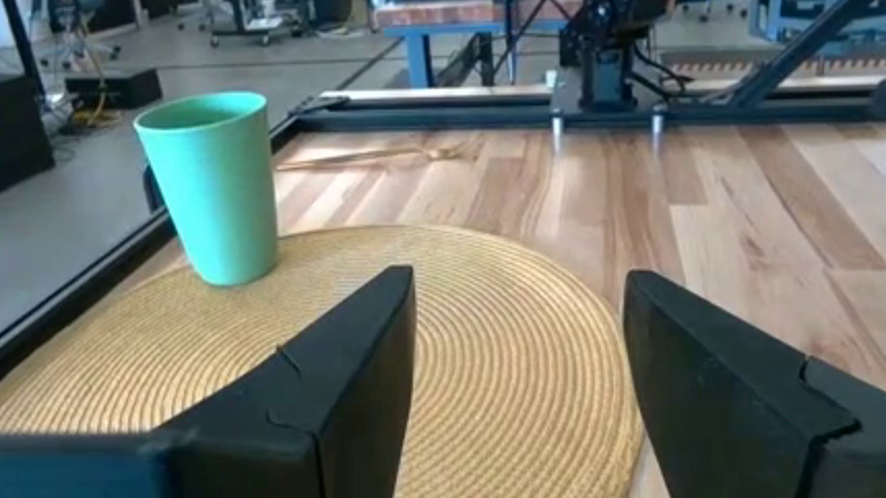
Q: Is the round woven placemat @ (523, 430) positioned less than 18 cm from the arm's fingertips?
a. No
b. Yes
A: a. No
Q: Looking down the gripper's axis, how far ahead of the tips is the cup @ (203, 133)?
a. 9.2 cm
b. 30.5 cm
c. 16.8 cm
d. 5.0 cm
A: b. 30.5 cm
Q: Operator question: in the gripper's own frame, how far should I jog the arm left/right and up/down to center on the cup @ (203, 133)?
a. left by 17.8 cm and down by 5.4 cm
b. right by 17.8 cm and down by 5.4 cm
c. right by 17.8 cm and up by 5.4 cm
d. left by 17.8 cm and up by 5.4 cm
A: a. left by 17.8 cm and down by 5.4 cm
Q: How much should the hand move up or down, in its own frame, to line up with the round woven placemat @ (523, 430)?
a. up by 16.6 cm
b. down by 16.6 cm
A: b. down by 16.6 cm
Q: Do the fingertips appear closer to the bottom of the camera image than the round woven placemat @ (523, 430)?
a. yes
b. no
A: b. no
